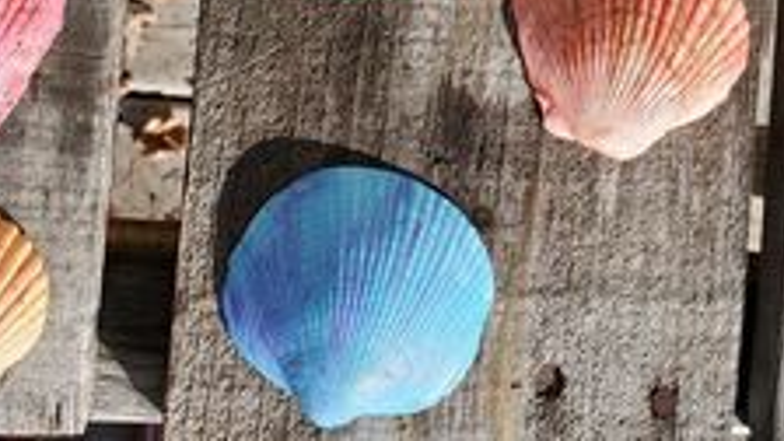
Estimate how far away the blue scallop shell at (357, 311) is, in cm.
51.3
